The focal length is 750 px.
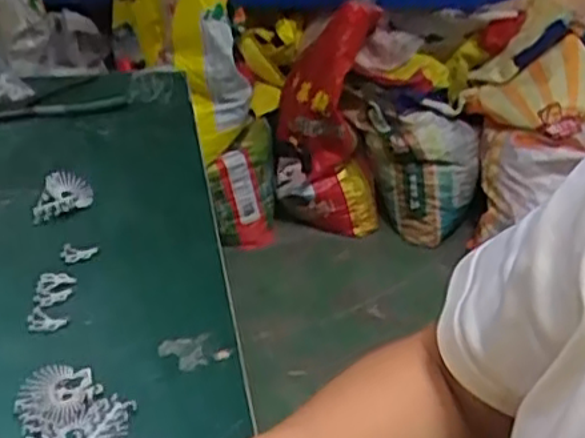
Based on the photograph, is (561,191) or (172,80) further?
(172,80)

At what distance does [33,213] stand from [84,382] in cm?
21.4

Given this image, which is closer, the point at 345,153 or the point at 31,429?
the point at 31,429

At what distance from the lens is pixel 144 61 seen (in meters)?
1.85

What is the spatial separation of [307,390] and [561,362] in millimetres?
1285

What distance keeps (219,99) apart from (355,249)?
0.51 m

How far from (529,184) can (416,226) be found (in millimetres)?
299

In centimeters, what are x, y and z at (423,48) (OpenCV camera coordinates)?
(34.3, -44.8, 197.5)

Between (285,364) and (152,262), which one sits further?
(285,364)

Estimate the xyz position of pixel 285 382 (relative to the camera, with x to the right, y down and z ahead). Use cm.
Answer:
(-1.4, 33.1, 152.6)

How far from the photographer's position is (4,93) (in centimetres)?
77.5

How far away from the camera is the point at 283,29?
1.95 meters

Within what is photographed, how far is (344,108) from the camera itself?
1.81m

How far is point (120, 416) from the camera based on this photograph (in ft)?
1.46

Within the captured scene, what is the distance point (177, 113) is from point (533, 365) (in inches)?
23.07

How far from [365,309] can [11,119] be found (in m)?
1.12

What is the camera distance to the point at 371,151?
1952 millimetres

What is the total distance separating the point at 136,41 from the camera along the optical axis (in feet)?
5.89

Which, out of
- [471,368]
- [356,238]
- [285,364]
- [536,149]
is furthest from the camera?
[356,238]

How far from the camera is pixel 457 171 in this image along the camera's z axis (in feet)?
6.31

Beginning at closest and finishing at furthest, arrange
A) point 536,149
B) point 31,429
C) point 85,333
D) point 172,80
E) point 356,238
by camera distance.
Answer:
point 31,429 → point 85,333 → point 172,80 → point 536,149 → point 356,238

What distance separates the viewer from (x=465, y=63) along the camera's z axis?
202.1 cm

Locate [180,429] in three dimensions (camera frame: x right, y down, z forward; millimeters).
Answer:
(-66, 125, 448)
